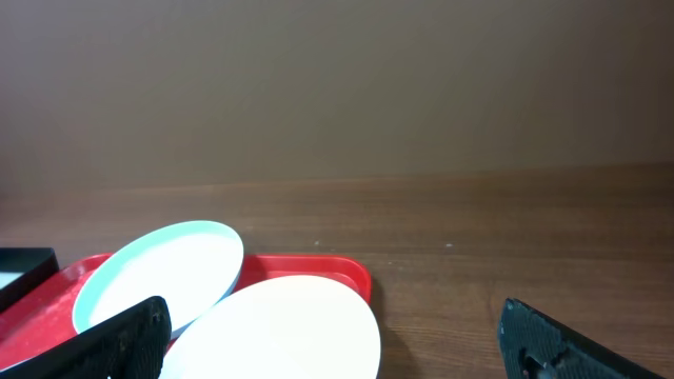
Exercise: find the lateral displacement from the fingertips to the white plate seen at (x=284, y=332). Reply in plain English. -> Looks like 1.8 in left.
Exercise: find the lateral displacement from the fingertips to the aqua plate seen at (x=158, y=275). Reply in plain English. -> Looks like 8.6 in left.
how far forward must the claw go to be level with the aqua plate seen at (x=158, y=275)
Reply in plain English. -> Roughly 10.3 in.
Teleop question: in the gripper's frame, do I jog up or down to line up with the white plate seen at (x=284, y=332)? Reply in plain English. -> You'd move down.
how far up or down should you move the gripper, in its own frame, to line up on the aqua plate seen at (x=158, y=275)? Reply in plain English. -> Go 7.9 in down.
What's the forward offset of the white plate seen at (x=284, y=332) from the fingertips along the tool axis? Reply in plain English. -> About 6.3 in.
